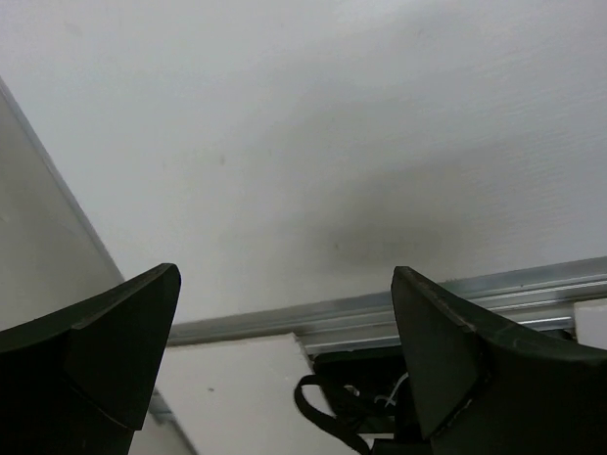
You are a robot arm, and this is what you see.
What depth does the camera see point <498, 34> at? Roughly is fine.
approx. 8 in
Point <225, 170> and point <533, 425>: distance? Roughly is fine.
approx. 10 in
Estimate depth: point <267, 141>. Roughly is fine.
approx. 10 in
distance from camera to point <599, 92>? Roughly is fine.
approx. 8 in
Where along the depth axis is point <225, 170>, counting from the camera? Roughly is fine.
approx. 11 in
